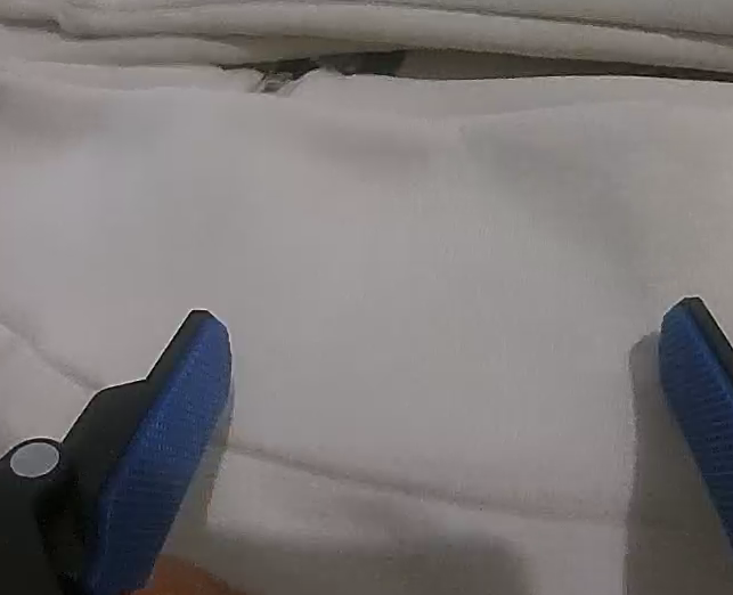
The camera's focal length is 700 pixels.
Looking at the surface at (x=412, y=314) and the surface at (x=611, y=367), what sits nearer the lens is the surface at (x=611, y=367).
Looking at the surface at (x=398, y=344) and the surface at (x=152, y=454), what sits nearer the lens is the surface at (x=152, y=454).
Looking at the surface at (x=53, y=547) and the surface at (x=263, y=456), what sits nearer the lens is the surface at (x=53, y=547).
By my estimate, the surface at (x=622, y=318) is 0.128 meters from the camera.
Straight-line distance, the surface at (x=622, y=318) to the surface at (x=152, y=454): 0.087 meters.
